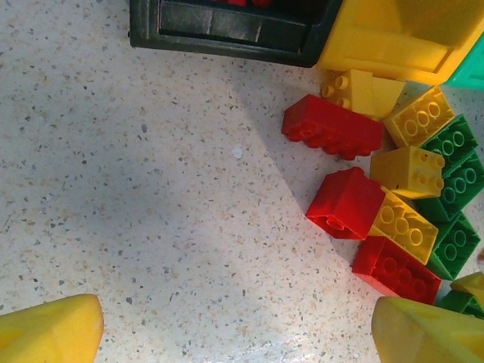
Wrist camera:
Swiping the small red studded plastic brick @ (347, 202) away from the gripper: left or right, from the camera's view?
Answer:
right
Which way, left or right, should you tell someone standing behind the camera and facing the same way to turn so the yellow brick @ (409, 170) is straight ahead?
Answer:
right
